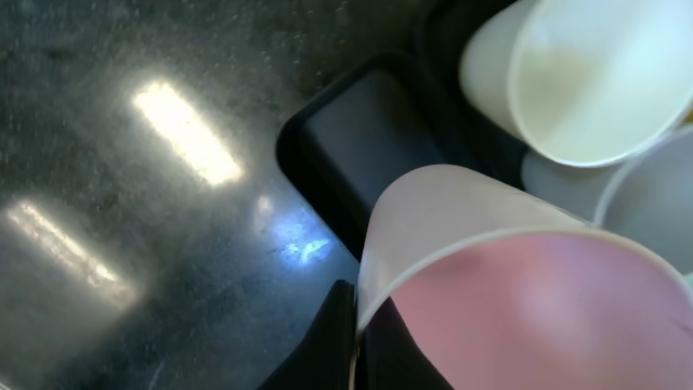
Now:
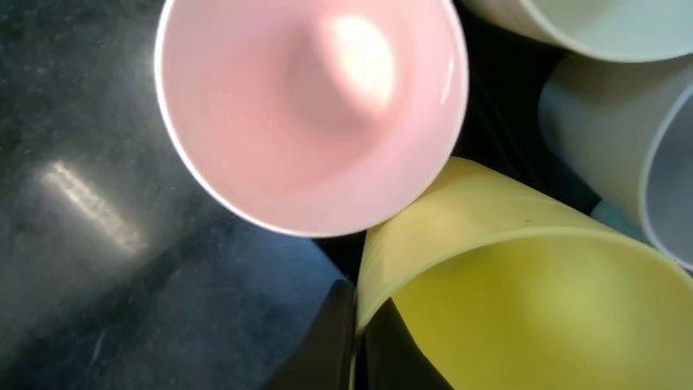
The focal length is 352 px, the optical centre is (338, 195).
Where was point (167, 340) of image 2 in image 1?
[220, 370]
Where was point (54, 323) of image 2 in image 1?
[118, 359]
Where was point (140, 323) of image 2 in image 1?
[197, 355]
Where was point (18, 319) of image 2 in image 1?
[85, 356]
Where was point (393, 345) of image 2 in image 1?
on the gripper
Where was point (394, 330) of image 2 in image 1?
on the gripper
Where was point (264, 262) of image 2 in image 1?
[313, 298]
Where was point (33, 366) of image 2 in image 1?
out of view
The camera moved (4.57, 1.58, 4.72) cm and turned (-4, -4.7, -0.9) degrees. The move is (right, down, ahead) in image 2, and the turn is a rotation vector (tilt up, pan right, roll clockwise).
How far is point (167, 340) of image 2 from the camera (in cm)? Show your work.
Same point in image 1: (220, 370)
Lens distortion: small
Without the rotation = (220, 370) rotated by (4, 4.7, 0.9) degrees = (252, 335)
Parallax in x = 252 - 167 = 85 px
Pixels from centre = 252 - 338 = -86 px
Depth = (focal length × move right - pixels from centre × move ahead) / parallax = (352 × 4.57 - (-86) × 4.72) / 85 = (1608.64 - (-405.92)) / 85 = 2014.56 / 85 = 23.7 cm
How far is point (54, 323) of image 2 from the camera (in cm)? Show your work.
Same point in image 1: (118, 359)
Lens distortion: small
Without the rotation = (118, 359) rotated by (4, 4.7, 0.9) degrees = (160, 320)
Parallax in x = 160 - 54 = 106 px
Pixels from centre = 160 - 338 = -178 px
Depth = (focal length × move right - pixels from centre × move ahead) / parallax = (352 × 4.57 - (-178) × 4.72) / 106 = (1608.64 - (-840.16)) / 106 = 2448.8 / 106 = 23.1 cm
